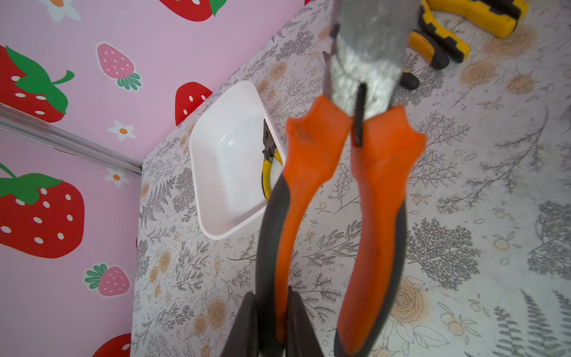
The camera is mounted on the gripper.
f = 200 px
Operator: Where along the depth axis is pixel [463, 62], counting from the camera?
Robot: Somewhere near 22.7 centimetres.
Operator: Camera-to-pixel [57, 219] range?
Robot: It's roughly 47.2 centimetres from the lens.
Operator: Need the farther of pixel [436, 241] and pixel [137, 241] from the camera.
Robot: Pixel [137, 241], I'd say.
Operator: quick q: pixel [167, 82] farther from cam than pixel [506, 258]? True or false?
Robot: True.
